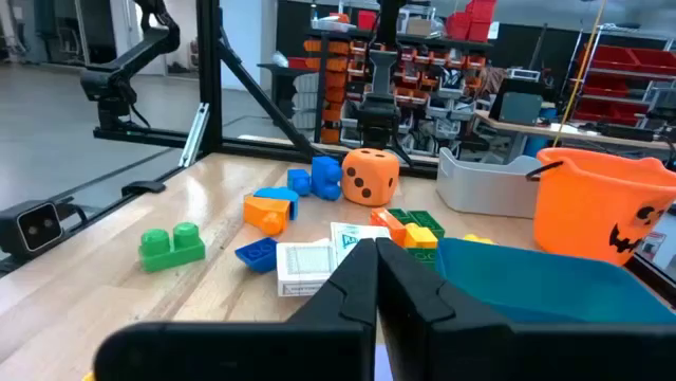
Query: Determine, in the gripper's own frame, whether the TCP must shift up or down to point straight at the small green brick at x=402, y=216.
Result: down
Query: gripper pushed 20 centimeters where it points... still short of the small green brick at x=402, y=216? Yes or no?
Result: yes
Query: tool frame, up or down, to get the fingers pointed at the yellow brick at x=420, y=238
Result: down
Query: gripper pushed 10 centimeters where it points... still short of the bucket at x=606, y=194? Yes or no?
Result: yes
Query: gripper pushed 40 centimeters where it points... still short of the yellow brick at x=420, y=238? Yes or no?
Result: no
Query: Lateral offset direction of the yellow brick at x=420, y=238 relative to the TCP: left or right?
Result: right
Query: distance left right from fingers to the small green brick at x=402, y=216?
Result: right 0.082 meters
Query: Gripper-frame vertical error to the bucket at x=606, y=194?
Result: down 0.083 meters
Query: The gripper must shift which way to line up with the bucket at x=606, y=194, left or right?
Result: right
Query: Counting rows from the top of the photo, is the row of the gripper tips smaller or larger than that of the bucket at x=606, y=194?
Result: larger
